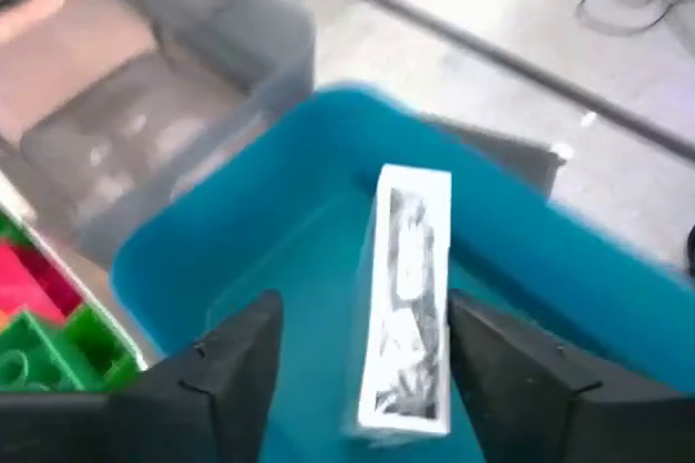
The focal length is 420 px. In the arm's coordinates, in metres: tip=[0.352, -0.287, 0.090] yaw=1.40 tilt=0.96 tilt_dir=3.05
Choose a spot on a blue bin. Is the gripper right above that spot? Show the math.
Blue bin: at (550, 310)
Where the gripper would land: (360, 306)
Error right in the image ≈ 0.075 m
Error up in the image ≈ 0.023 m
Image right, in the arm's axes = (cos(yaw), sin(yaw)) = (cos(1.40), sin(1.40)) = (0.170, 0.985)
Image up, in the arm's axes = (-sin(yaw), cos(yaw)) = (-0.985, 0.170)
Move = error right × image right + error up × image up = 0.075 × (0.170, 0.985) + 0.023 × (-0.985, 0.170) = (-0.010, 0.078) m
Target = tip + move = (0.352, -0.287) + (-0.010, 0.078) = (0.342, -0.209) m
Length of the move = √((-0.010)² + 0.078²) = 0.079 m
Lined up (within 0.02 m)? 0.079 ≥ 0.02, so no
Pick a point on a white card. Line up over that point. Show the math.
White card: at (404, 302)
Where the gripper would land: (360, 306)
Error right in the image ≈ 0.010 m
Error up in the image ≈ -0.005 m
Image right, in the arm's axes = (cos(yaw), sin(yaw)) = (cos(1.40), sin(1.40)) = (0.170, 0.985)
Image up, in the arm's axes = (-sin(yaw), cos(yaw)) = (-0.985, 0.170)
Move = error right × image right + error up × image up = 0.010 × (0.170, 0.985) + (-0.005) × (-0.985, 0.170) = (0.007, 0.009) m
Target = tip + move = (0.352, -0.287) + (0.007, 0.009) = (0.359, -0.278) m
Length of the move = √(0.007² + 0.009²) = 0.011 m
Already lined up (within 0.02 m)? 0.011 < 0.02, so yes
